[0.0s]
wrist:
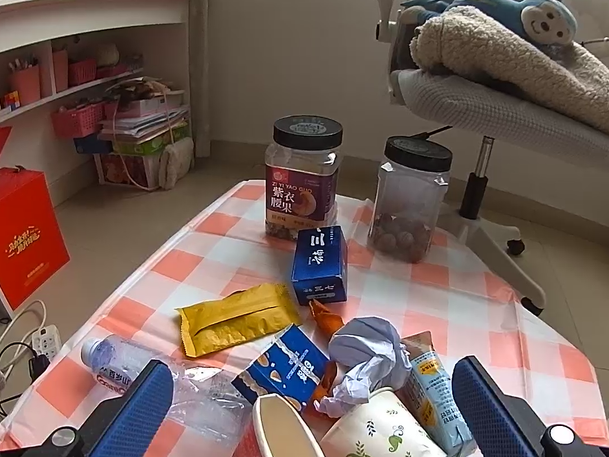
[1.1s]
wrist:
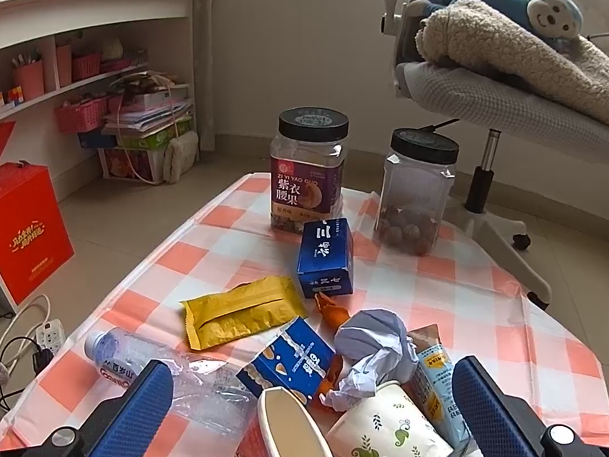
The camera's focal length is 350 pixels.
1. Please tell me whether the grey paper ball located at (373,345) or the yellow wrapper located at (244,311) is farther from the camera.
That's the yellow wrapper.
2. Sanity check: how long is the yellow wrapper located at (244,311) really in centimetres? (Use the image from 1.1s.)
13.9 cm or so.
